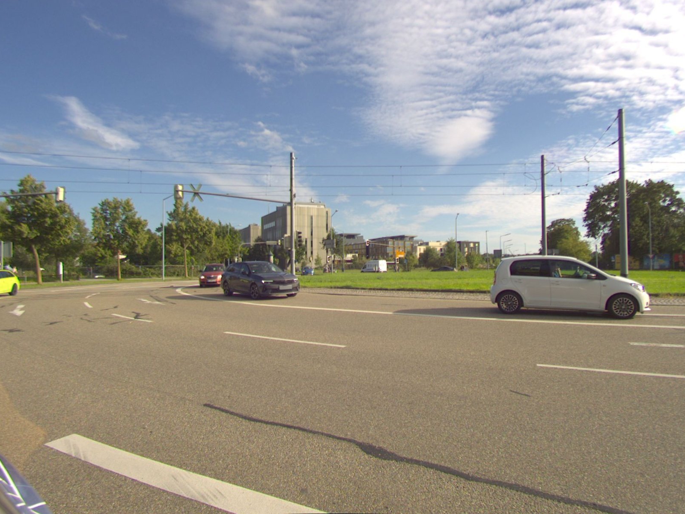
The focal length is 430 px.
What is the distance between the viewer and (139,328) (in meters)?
9.72

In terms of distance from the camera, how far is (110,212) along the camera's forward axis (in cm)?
4645

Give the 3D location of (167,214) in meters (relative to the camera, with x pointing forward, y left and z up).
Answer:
(56.41, 23.14, 5.49)

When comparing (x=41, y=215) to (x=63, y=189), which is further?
(x=41, y=215)

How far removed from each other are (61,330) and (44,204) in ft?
107

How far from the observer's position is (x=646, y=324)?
8851 mm

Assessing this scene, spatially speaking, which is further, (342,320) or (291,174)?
(291,174)

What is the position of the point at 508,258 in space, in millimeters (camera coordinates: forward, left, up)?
(10949, -4248, -30)

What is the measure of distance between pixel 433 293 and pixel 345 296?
3.54 m

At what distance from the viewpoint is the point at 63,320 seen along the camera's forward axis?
457 inches

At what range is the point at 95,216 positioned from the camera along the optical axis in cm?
4587

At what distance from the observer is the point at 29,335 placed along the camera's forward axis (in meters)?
9.16

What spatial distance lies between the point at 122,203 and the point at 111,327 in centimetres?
4270

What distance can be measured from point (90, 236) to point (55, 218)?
1612 centimetres

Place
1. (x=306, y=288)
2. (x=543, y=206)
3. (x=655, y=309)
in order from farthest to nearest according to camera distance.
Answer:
1. (x=543, y=206)
2. (x=306, y=288)
3. (x=655, y=309)

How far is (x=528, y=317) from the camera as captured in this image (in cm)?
1031

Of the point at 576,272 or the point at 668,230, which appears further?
the point at 668,230

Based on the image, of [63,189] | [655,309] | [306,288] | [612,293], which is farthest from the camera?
[63,189]

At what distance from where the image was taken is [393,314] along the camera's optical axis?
36.9 ft

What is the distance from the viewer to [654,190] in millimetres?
71781

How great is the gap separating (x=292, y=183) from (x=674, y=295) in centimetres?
2178

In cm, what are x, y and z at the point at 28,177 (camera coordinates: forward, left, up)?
(3731, 2750, 675)

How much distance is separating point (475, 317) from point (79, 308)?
1356cm
